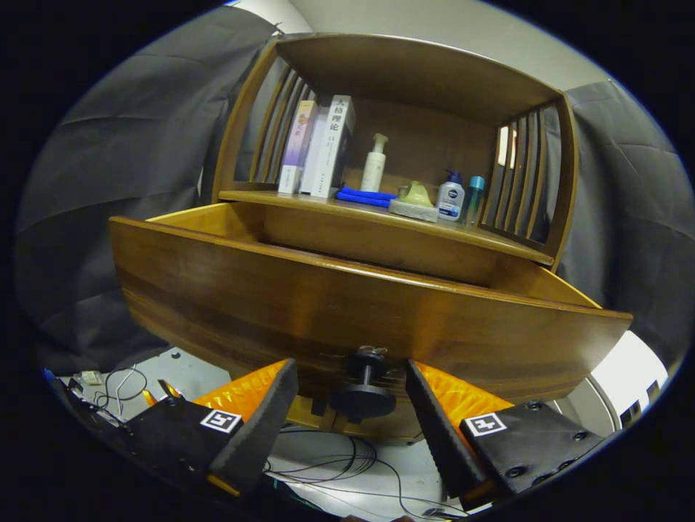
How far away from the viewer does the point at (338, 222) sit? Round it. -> 43 centimetres
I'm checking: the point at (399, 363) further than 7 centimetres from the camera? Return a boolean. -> true
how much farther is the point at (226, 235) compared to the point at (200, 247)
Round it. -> 20 centimetres
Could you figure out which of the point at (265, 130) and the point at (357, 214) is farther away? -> the point at (265, 130)
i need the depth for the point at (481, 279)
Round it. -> 43 centimetres
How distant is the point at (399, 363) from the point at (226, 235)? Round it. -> 32 centimetres
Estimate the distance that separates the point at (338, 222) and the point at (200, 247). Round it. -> 32 centimetres
